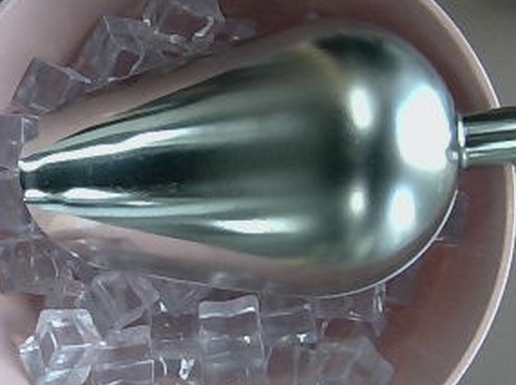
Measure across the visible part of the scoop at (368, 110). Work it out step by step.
Real size ≈ 8.0 cm
Edges: (341, 25), (416, 257)
Size in the image = sqrt((416 - 341)^2 + (257 - 25)^2) = 244 px
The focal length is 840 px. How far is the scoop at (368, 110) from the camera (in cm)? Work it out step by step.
Distance = focal length * real size / size in the image = 840 * 8.0 / 244 = 27.5 cm
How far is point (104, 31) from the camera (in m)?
0.321
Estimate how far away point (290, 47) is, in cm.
27.4
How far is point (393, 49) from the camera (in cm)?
26.7
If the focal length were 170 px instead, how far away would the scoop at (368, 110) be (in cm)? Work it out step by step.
Distance = focal length * real size / size in the image = 170 * 8.0 / 244 = 5.6 cm
